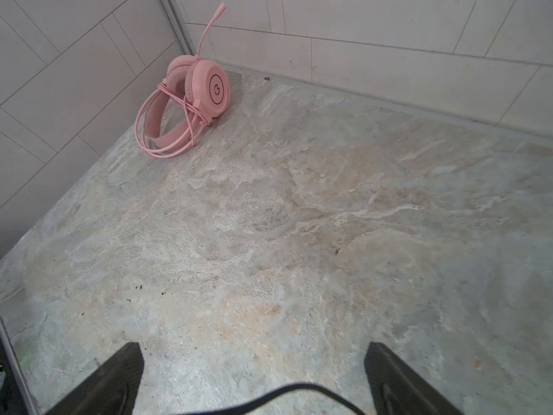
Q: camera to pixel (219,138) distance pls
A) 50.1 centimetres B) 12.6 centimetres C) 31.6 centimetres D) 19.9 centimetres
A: A)
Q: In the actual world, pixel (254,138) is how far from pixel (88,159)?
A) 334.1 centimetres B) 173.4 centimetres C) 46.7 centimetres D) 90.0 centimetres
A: C)
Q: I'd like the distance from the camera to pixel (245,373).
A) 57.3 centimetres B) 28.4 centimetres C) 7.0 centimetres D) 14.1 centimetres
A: B)
